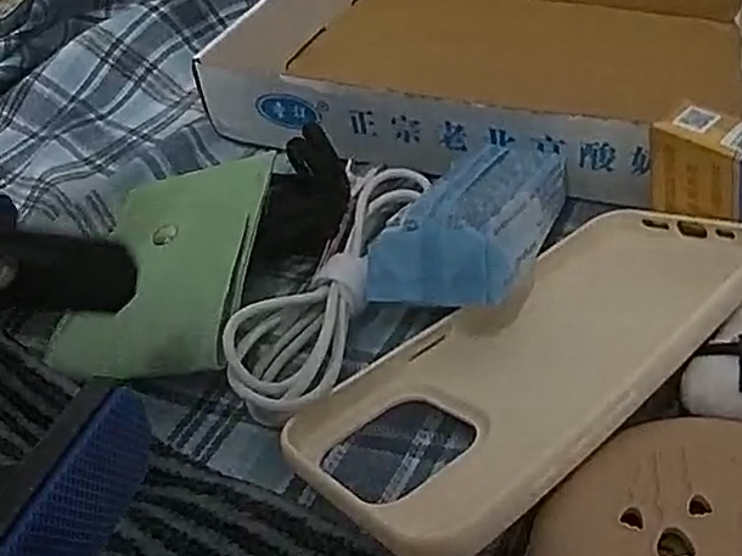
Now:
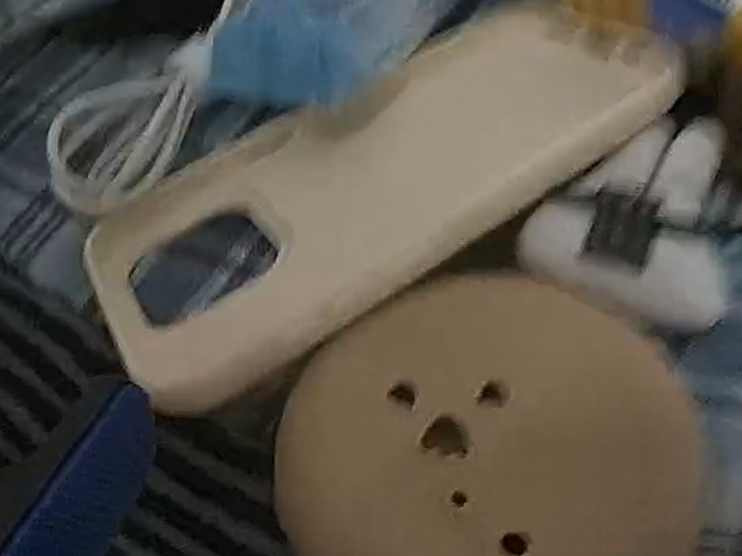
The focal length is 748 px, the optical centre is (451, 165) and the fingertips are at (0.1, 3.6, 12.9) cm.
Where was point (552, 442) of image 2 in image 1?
out of view
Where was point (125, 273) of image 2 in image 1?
[319, 460]
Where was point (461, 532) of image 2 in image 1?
out of view
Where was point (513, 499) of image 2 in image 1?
out of view
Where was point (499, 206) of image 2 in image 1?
[668, 363]
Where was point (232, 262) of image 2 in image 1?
[420, 445]
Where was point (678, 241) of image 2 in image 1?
out of view
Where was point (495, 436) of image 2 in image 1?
[712, 535]
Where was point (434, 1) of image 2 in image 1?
[549, 209]
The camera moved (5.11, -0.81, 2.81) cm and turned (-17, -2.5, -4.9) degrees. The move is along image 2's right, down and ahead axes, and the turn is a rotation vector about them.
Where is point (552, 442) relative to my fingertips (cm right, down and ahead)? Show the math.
Same point in image 1: out of view, so can't triangulate
Depth: about 13.0 cm
Right of the camera: about 1.9 cm
Down from the camera: about 5.1 cm
From the fingertips = (right, down, depth) - fingertips = (1.9, 5.1, 13.0) - (0.1, 3.6, 12.9) = (1.8, 1.5, 0.1) cm
Between the fingers? maybe
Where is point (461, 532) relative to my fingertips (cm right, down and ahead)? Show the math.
Same point in image 1: out of view, so can't triangulate
Depth: about 11.8 cm
Right of the camera: about 0.2 cm
Down from the camera: about 6.3 cm
From the fingertips = (right, down, depth) - fingertips = (0.2, 6.3, 11.8) - (0.1, 3.6, 12.9) = (0.1, 2.7, -1.1) cm
Between the fingers? no
